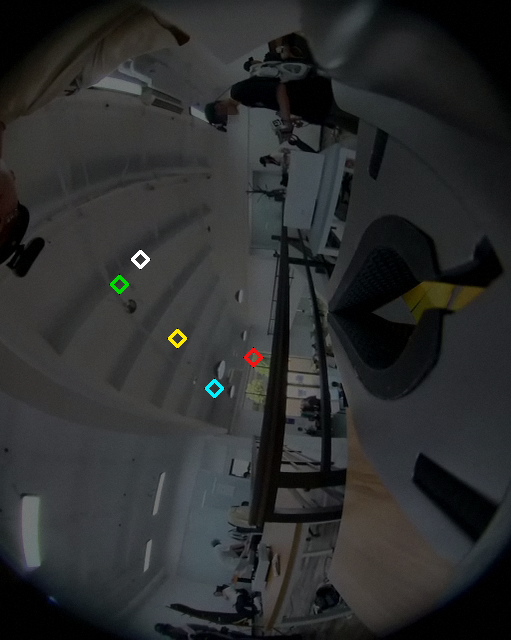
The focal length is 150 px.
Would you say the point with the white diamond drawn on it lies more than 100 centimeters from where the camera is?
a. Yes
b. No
a
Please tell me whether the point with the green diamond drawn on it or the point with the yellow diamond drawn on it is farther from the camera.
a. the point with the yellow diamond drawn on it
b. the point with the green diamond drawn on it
a
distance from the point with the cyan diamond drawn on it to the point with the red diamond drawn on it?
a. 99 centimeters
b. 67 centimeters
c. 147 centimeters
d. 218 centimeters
d
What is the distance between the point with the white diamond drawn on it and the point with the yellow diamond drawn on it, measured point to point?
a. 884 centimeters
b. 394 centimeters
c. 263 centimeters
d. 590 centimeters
c
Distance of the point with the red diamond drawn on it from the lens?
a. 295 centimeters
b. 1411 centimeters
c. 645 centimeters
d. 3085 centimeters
c
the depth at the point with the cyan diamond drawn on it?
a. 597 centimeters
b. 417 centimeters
a
